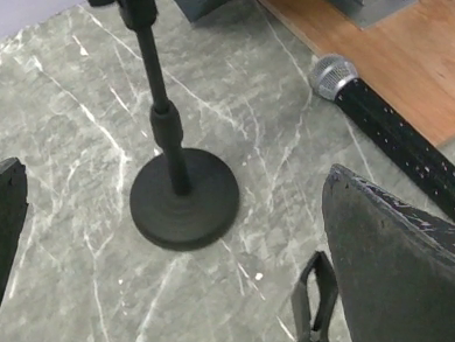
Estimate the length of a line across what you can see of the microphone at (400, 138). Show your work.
Real size ~ 3.9 cm
Opposite edges: (385, 155), (412, 127)
Apparent size = sqrt((412 - 385)**2 + (155 - 127)**2) = 39 px
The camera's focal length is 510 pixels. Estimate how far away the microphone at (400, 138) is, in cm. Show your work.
Distance = focal length * real size / apparent size = 510 * 3.9 / 39 = 51.0 cm
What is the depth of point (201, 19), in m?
0.677
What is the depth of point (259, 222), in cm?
49.5
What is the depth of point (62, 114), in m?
0.588
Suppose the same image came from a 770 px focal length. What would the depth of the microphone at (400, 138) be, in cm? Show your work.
Distance = focal length * real size / apparent size = 770 * 3.9 / 39 = 77.0 cm
